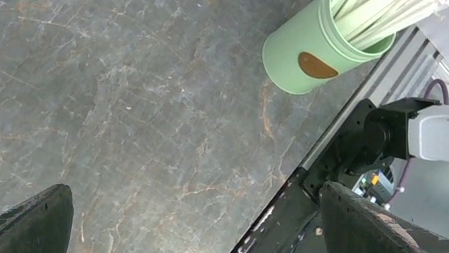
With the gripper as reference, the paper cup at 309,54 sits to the right.
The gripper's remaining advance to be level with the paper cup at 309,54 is 35.1 cm.
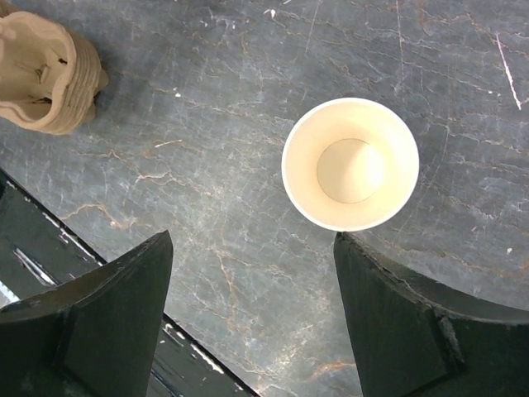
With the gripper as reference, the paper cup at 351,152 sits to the right.
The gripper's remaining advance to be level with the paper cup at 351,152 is 16.5 cm.
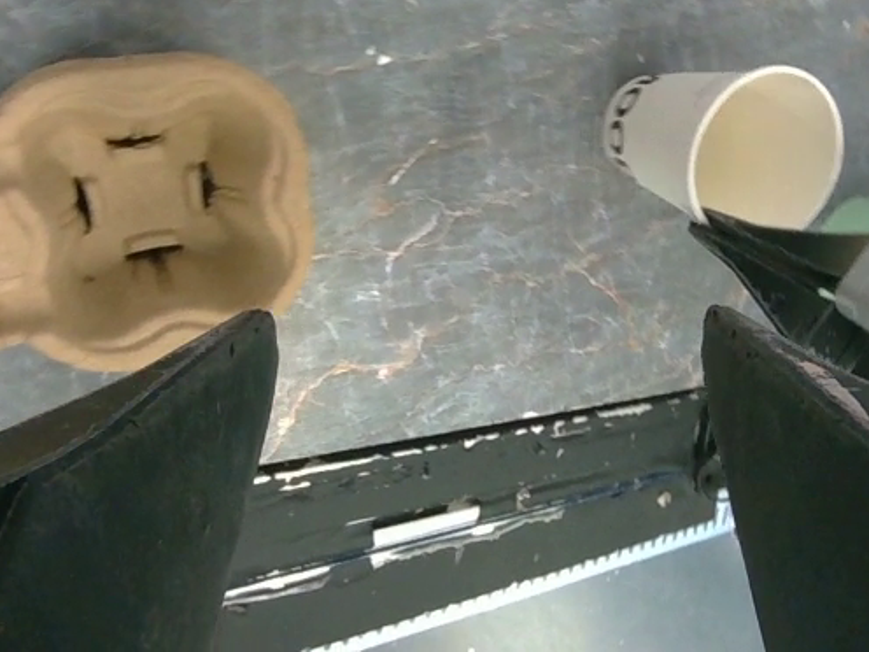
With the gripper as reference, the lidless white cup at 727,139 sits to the right.
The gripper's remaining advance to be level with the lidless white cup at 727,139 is 23.2 cm.
